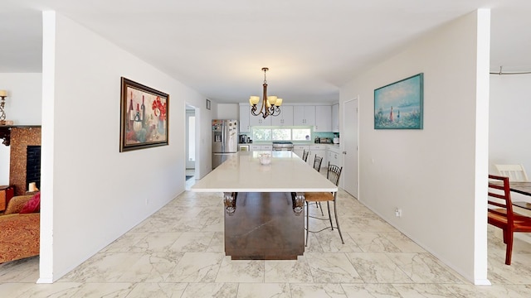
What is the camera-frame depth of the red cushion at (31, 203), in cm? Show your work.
Edge pixels: (38, 191), (38, 212)
Real span parallel to the image plane: about 21.4 cm
Span in the image = 212 - 191 = 21 px
Focal length: about 250 px
Depth = focal length * real span / span in the image = 250 * 21.4 / 21 = 254.8 cm
